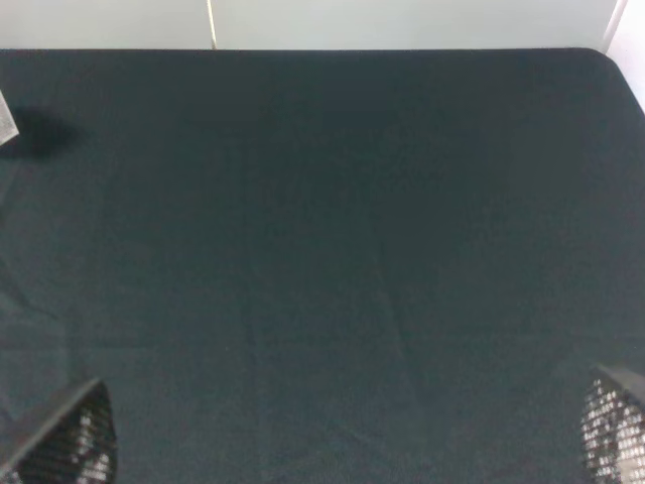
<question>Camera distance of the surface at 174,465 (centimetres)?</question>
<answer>Around 36.6 cm.</answer>
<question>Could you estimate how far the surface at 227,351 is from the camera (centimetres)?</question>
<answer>About 41.6 cm from the camera.</answer>
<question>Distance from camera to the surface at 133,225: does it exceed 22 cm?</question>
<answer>Yes</answer>
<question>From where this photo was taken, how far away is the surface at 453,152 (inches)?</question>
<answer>Roughly 22.1 in.</answer>
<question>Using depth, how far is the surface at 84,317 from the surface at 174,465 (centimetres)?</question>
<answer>About 12.7 cm apart.</answer>
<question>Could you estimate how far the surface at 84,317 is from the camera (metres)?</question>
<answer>0.426 m, roughly.</answer>
